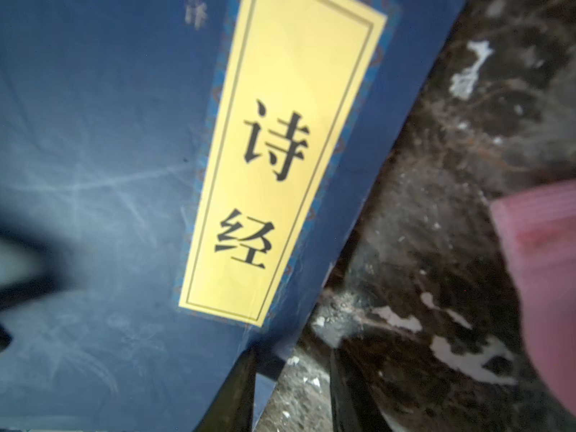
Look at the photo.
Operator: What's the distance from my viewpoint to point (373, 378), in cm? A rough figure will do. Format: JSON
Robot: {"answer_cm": 9}
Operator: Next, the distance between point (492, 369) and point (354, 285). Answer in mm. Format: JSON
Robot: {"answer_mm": 44}
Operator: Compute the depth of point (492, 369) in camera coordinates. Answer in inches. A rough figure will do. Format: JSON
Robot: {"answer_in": 3}
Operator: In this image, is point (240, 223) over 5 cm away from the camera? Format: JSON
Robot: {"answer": true}
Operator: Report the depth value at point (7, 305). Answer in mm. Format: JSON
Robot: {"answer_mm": 75}
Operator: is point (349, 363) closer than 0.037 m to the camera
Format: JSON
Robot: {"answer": false}
